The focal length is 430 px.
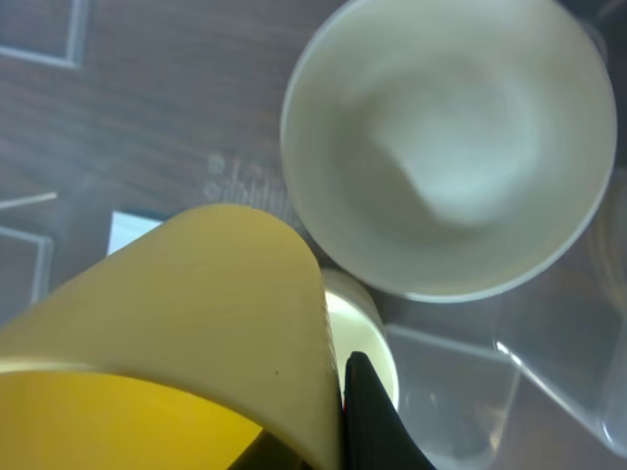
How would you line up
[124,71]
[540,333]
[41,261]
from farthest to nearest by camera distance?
[41,261]
[124,71]
[540,333]

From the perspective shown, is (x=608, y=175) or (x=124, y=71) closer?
(x=608, y=175)

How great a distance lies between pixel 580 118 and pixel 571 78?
15 millimetres

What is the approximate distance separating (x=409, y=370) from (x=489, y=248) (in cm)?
8.9

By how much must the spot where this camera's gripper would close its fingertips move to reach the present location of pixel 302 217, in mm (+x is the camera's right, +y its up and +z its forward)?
(-8, 41, 63)

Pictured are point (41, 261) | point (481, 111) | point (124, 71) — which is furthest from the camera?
point (41, 261)

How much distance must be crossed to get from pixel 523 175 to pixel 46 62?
0.266m

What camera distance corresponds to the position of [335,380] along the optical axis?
81 mm

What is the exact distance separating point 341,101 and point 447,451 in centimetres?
19.7

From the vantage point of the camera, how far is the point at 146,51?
23.6 centimetres

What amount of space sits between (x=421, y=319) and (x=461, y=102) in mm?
113

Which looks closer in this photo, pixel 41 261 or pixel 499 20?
pixel 499 20

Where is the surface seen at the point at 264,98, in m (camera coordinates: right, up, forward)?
(-0.026, 0.073, 0.227)

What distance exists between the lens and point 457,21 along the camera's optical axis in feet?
0.544

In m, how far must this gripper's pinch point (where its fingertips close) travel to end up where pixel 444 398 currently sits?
0.160

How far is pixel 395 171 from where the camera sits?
0.207 meters

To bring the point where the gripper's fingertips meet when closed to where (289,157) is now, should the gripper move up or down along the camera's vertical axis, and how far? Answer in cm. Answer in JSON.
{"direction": "up", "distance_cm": 6.3}

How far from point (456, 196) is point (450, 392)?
108 mm

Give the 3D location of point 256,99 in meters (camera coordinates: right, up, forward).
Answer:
(-0.030, 0.072, 0.228)

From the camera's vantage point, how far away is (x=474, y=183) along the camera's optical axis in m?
0.199

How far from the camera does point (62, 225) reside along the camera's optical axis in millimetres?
256

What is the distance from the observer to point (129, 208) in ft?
0.811

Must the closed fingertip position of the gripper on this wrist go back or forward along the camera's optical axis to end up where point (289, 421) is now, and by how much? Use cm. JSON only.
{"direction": "back", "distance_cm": 3.4}

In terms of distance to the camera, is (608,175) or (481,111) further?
(481,111)

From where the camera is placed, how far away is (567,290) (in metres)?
0.214

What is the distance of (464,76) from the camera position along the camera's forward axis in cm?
19.8

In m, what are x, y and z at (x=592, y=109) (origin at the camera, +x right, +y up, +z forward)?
(0.100, 0.045, 0.145)
